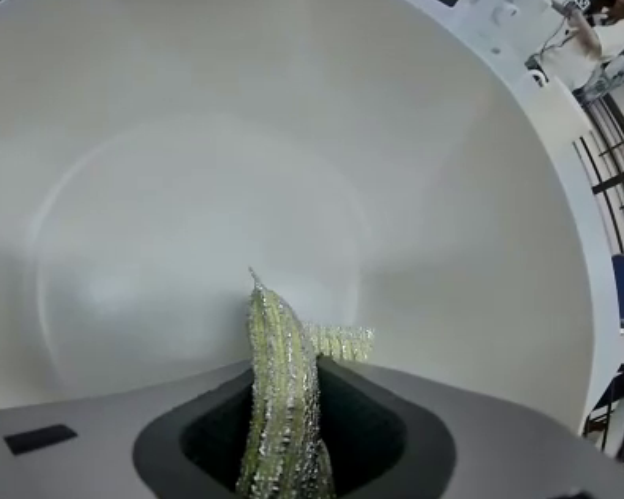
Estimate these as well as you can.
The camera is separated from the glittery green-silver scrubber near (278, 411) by 8cm.
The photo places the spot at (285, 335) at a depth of 9cm.
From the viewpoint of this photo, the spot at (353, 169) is 14cm away.
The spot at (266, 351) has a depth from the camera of 9cm.
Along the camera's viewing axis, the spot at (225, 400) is 7cm out.
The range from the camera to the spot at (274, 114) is 13cm.
